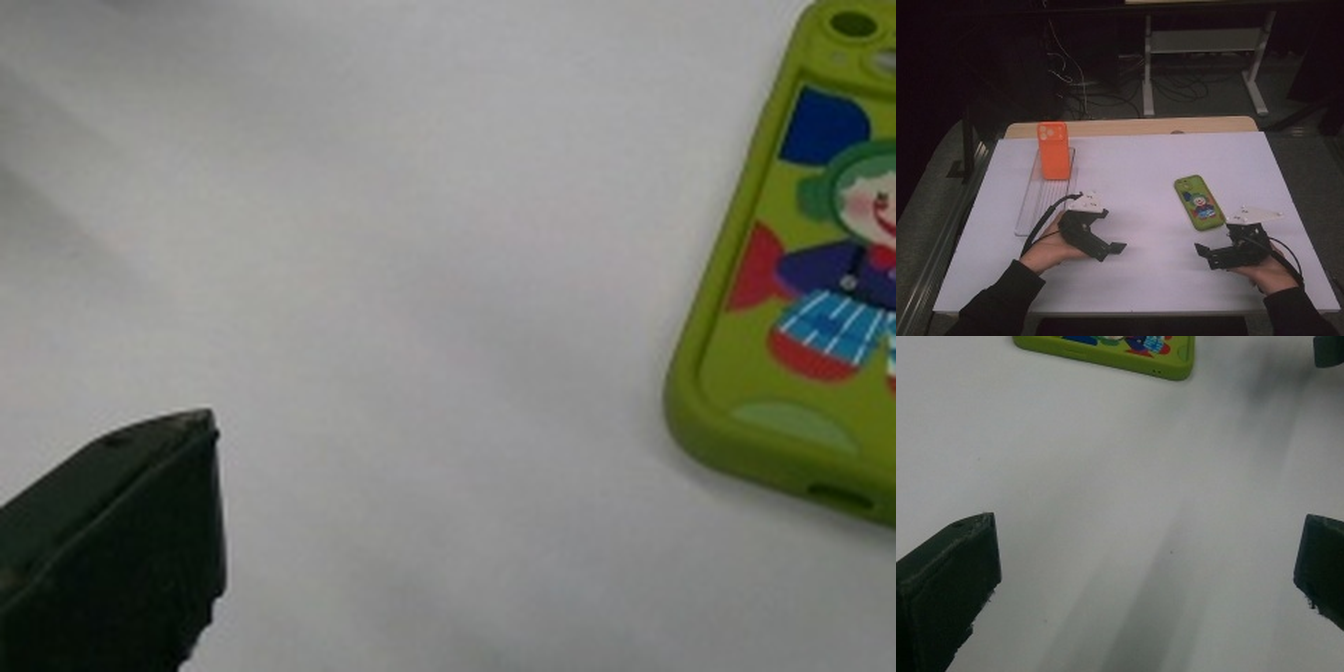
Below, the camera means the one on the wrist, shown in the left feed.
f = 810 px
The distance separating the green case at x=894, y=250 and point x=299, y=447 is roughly 13.5 cm.
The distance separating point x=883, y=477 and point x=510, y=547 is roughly 6.9 cm.
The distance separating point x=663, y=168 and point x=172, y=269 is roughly 12.4 cm.
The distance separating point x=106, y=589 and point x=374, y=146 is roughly 16.8 cm.
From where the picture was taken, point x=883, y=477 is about 13.9 cm away.
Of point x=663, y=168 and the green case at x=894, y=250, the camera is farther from point x=663, y=168.
